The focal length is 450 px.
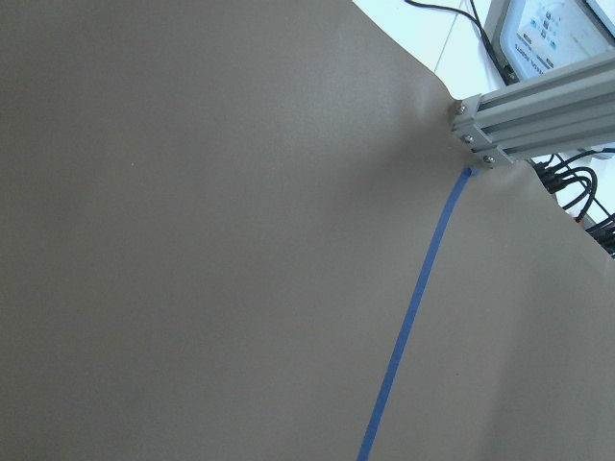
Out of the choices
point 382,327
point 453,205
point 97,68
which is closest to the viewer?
point 97,68

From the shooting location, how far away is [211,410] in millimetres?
273

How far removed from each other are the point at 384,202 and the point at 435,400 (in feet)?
0.561

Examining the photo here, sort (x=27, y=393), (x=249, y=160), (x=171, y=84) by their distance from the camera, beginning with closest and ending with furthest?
(x=27, y=393), (x=171, y=84), (x=249, y=160)

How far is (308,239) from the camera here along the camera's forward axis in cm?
31.3

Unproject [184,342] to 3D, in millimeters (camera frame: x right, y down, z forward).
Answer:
(-73, 65, 265)

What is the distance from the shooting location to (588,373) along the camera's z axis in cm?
49.6

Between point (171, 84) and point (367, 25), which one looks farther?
point (367, 25)

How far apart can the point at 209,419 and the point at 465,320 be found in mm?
237

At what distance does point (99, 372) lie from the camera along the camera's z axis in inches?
9.48

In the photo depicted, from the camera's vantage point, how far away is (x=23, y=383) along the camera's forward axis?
0.223 m

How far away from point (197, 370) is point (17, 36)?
8.09 inches

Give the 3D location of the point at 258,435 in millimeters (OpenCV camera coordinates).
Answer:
(-32, 131, 288)

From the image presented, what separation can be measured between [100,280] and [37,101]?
99 mm

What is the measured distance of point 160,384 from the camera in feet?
0.845

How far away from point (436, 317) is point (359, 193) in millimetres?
128

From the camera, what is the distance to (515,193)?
436 mm

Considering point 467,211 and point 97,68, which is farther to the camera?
point 467,211

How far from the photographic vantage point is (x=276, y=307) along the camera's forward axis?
29.8 cm

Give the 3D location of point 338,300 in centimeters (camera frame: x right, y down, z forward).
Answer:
(2.3, 4.9, 32.4)

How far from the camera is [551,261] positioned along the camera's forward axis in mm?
465

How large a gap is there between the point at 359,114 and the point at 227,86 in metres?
0.106

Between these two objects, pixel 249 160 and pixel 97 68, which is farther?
pixel 249 160
